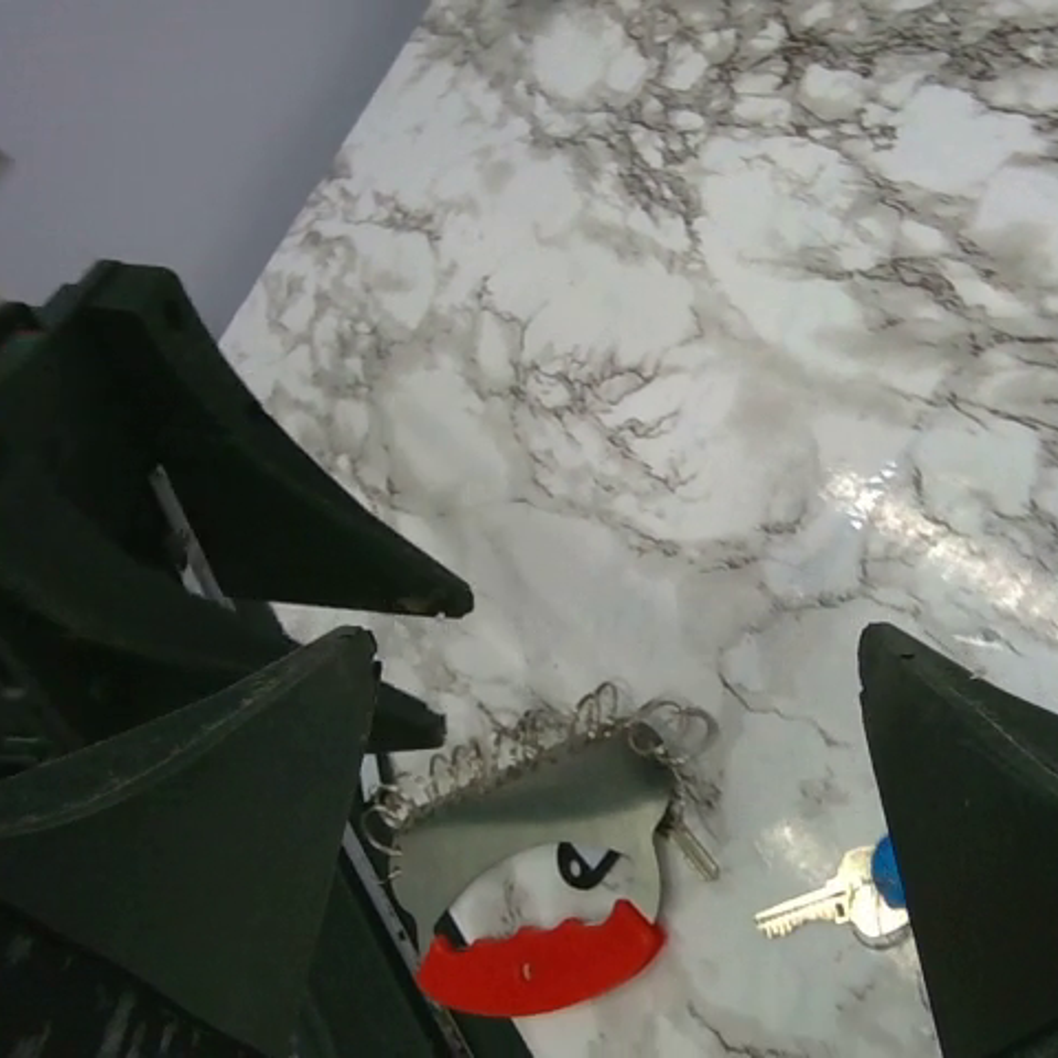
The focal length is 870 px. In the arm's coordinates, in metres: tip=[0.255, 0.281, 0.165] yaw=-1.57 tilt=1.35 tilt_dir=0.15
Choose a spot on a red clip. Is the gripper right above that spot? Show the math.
Red clip: at (536, 970)
Spot straight below the gripper: (904, 769)
Error right in the image: about -0.143 m
Error up in the image: about -0.057 m
Image right, in the arm's axes = (cos(yaw), sin(yaw)) = (cos(-1.57), sin(-1.57)) = (0.001, -1.000)
Image up, in the arm's axes = (-sin(yaw), cos(yaw)) = (1.000, 0.001)
Move = error right * image right + error up * image up = -0.143 * (0.001, -1.000) + (-0.057) * (1.000, 0.001) = (-0.057, 0.143) m
Goal = tip + move = (0.255, 0.281) + (-0.057, 0.143) = (0.198, 0.424) m
Length of the move = sqrt((-0.057)^2 + 0.143^2) = 0.154 m
Lined up (within 0.02 m)? 0.154 >= 0.02, so no
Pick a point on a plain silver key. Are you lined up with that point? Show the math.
Plain silver key: at (829, 902)
Spot straight below the gripper: (904, 769)
Error right in the image: about -0.029 m
Error up in the image: about -0.037 m
Image right, in the arm's axes = (cos(yaw), sin(yaw)) = (cos(-1.57), sin(-1.57)) = (0.001, -1.000)
Image up, in the arm's axes = (-sin(yaw), cos(yaw)) = (1.000, 0.001)
Move = error right * image right + error up * image up = -0.029 * (0.001, -1.000) + (-0.037) * (1.000, 0.001) = (-0.037, 0.029) m
Goal = tip + move = (0.255, 0.281) + (-0.037, 0.029) = (0.218, 0.310) m
Length of the move = sqrt((-0.037)^2 + 0.029^2) = 0.047 m
Lined up (within 0.02 m)? 0.047 >= 0.02, so no
